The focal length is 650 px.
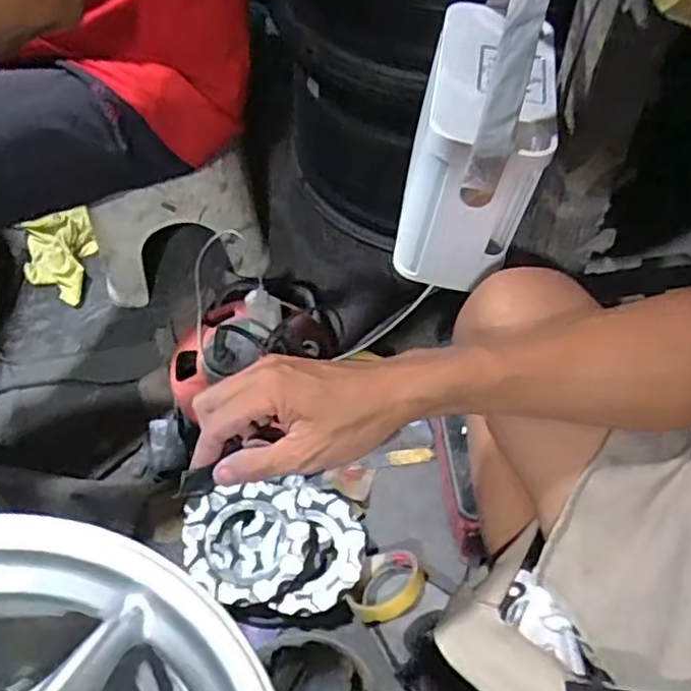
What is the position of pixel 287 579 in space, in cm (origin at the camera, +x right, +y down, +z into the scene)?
(-6.3, 25.4, 70.8)

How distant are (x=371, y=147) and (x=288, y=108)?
0.204 m

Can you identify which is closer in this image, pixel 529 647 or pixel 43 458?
pixel 529 647

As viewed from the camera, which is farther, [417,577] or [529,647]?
[417,577]

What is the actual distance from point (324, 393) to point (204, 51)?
0.454 metres

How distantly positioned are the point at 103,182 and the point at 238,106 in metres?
0.171

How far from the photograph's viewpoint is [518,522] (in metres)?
0.524

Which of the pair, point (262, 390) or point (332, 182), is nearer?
point (262, 390)

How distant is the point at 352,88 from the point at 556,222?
34.8 centimetres

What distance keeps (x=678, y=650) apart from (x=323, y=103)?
75.9cm

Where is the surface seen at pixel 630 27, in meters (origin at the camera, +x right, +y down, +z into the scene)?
(0.188, -0.210, 0.434)

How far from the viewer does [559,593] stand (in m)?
0.467

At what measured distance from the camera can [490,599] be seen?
0.497 m

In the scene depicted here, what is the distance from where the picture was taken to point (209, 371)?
790 millimetres

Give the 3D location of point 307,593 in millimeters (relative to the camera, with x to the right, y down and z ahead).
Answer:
(-41, 272, 715)

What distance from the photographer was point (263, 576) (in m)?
0.716

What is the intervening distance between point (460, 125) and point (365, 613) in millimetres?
487

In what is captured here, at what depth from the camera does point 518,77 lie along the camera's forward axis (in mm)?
479

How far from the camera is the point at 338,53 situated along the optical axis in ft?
2.551

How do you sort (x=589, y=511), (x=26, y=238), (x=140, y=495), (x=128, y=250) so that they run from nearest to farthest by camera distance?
(x=589, y=511)
(x=140, y=495)
(x=128, y=250)
(x=26, y=238)

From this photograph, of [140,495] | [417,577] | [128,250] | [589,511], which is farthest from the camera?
[128,250]

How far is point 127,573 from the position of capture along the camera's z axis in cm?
45.7

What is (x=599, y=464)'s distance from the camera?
0.452m
